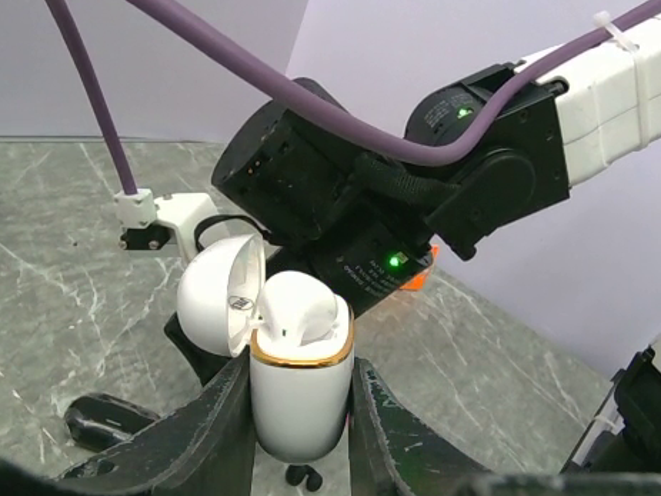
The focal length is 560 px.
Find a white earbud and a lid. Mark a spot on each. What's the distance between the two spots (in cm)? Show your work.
White earbud: pixel (297, 305), depth ≈ 11.8 cm
Lid: pixel (221, 282), depth ≈ 12.9 cm
Gap across the image ≈ 1.9 cm
Depth gap = 12.9 - 11.8 = 1.1 cm
Total distance = √(gap across the image² + depth gap²) = √(1.9² + 1.1²) = 2.2 cm
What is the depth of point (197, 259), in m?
0.135
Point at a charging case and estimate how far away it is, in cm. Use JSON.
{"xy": [300, 389], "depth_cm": 11.5}
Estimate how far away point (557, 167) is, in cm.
26.6
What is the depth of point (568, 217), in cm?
74.3
